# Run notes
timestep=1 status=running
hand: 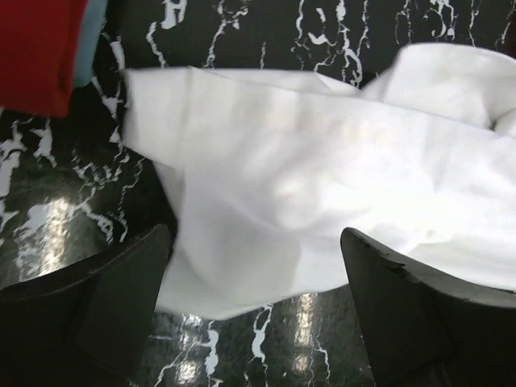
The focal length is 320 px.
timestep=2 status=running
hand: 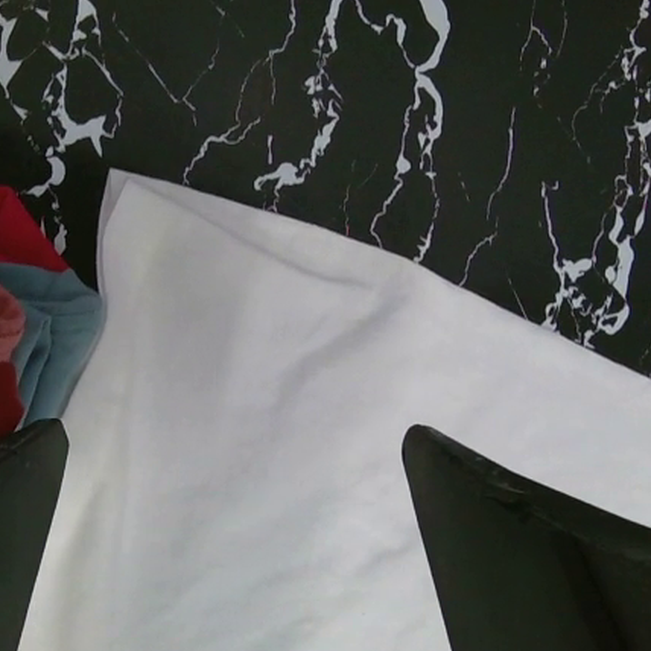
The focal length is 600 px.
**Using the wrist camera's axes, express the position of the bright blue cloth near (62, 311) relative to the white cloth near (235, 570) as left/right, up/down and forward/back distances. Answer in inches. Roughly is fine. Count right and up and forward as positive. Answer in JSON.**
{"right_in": -2, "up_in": 4, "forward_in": -3}

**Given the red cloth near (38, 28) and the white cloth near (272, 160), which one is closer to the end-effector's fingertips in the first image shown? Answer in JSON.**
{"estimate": "white cloth"}

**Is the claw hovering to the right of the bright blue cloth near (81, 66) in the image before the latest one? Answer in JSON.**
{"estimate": true}

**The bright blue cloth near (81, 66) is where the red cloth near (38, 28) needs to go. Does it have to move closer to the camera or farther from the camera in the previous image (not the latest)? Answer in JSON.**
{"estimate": "farther"}

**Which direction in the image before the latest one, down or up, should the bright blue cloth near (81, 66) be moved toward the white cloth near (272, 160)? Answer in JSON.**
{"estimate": "down"}

